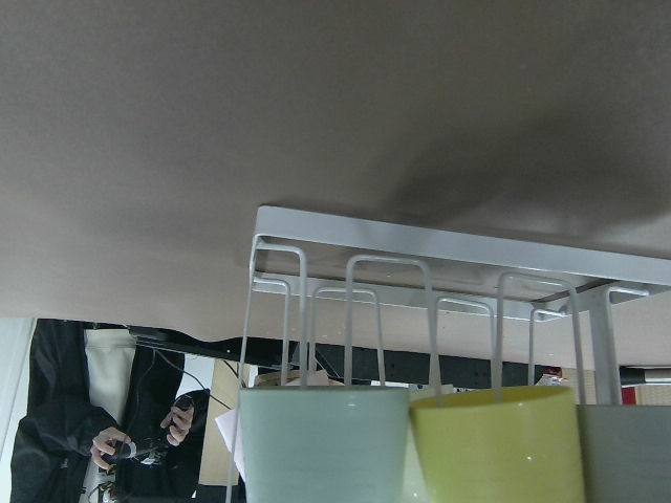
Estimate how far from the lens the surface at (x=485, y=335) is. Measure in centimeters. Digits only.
54.7

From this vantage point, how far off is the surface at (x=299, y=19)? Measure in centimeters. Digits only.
11.5

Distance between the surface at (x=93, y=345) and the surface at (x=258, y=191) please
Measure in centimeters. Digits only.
144.4

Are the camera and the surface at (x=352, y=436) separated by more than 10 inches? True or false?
false

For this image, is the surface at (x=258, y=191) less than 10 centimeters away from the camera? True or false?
false

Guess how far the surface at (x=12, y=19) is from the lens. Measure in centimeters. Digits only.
12.1

